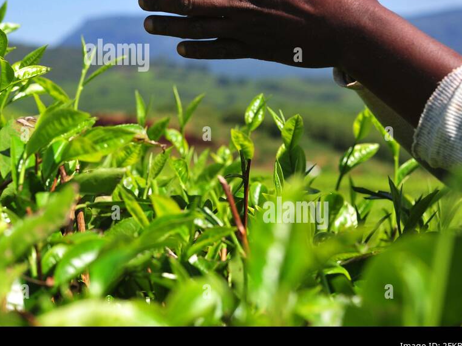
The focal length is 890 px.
(1) What's the camera depth reading for the brown twig located at (235, 212)? Roughly is fine.
Solution: As far as I can tell, the brown twig located at (235, 212) is 58 cm from the camera.
(2) So how far away from us is the point at (385, 66) in this picture? Roughly is fine.
Solution: The camera sees the point at (385, 66) at a depth of 75 cm.
(3) From the brown twig located at (235, 212), how far is the point at (182, 25)? Roughly is fine.
Solution: Going straight from the brown twig located at (235, 212) to the point at (182, 25) covers 30 cm.
(4) Find the distance between the point at (127, 291) and the camera. Roughly is fine.
Solution: The point at (127, 291) is at a depth of 61 cm.
(5) Say the depth of the point at (182, 25). Roughly is fine.
Solution: The camera is separated from the point at (182, 25) by 85 cm.
(6) Report the point-to-point distance between the point at (385, 66) and the point at (127, 291). Roughly is fine.
Solution: From the point at (385, 66) to the point at (127, 291) it is 30 cm.
